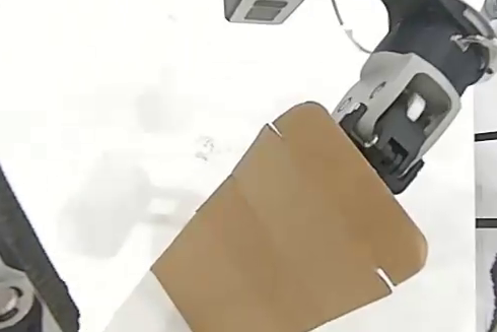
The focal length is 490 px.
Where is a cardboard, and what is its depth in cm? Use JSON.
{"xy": [301, 239], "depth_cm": 20.1}
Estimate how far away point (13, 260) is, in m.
0.084
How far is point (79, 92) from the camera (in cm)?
34.3
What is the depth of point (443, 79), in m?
0.242
